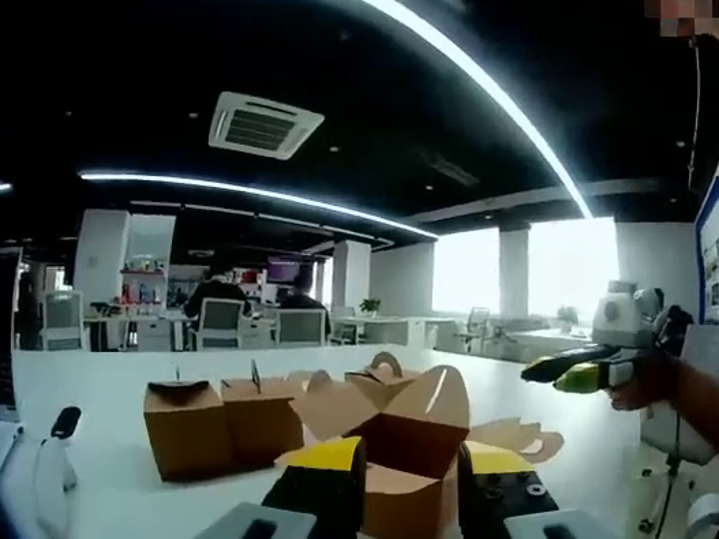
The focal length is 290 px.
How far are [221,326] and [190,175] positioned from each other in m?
2.21

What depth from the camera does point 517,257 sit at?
14.020 feet

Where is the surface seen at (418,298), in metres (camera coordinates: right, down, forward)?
(1.156, 0.562, 5.588)

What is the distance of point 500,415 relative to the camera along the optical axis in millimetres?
427

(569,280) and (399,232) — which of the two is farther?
(399,232)

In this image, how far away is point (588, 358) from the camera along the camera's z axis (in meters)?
0.24

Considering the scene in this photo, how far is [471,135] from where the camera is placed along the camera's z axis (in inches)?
102.80

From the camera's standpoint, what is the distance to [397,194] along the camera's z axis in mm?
4278

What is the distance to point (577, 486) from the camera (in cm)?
17.5

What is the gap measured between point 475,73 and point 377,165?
2034mm

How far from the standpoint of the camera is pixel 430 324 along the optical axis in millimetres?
4463

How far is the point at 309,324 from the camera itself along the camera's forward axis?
2455mm

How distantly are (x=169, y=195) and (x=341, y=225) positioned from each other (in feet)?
10.73

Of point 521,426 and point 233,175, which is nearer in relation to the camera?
point 521,426

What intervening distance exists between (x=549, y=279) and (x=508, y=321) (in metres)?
0.97

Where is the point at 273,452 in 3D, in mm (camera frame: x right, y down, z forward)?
(-110, 206, 278)

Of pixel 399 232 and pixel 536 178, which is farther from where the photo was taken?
pixel 399 232

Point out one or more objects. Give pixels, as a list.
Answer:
- long white table (124, 506)
- opened paper box (403, 471)
